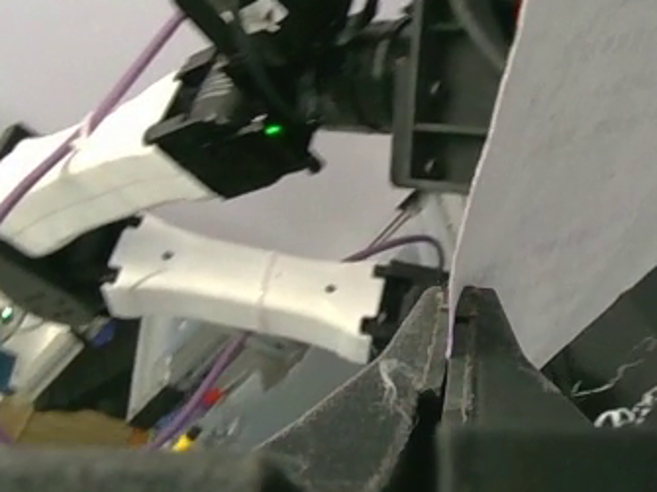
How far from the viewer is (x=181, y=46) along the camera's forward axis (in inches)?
32.48

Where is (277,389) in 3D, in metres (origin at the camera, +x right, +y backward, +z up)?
(-0.052, -1.013, -0.163)

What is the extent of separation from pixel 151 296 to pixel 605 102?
0.537m

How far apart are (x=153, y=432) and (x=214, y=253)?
24.08 inches

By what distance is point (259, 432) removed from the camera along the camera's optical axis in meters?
0.995

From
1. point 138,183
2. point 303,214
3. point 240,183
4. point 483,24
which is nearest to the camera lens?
point 483,24

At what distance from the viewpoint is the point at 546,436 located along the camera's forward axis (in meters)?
0.034

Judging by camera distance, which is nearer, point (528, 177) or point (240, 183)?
point (528, 177)

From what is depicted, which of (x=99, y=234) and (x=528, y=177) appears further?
(x=99, y=234)

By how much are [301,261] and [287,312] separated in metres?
0.041

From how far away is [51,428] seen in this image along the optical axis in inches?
63.57

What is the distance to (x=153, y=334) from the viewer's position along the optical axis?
1318 mm

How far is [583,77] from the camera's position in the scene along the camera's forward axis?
0.425 feet

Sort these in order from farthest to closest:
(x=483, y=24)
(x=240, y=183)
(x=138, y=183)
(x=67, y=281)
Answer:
1. (x=67, y=281)
2. (x=138, y=183)
3. (x=240, y=183)
4. (x=483, y=24)

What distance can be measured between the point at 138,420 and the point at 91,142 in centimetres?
73.6

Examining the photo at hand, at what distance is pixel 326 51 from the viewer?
1.328 ft

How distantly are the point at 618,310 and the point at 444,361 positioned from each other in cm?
57.9

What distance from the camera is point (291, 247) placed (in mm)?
1007

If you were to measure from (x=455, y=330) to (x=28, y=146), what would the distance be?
1.758 feet

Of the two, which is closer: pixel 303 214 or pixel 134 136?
pixel 134 136

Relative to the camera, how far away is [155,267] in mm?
644

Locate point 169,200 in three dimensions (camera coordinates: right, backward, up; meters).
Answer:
(-0.089, -0.523, 0.027)

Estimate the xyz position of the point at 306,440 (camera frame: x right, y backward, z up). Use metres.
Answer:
(-0.002, -0.082, -0.018)
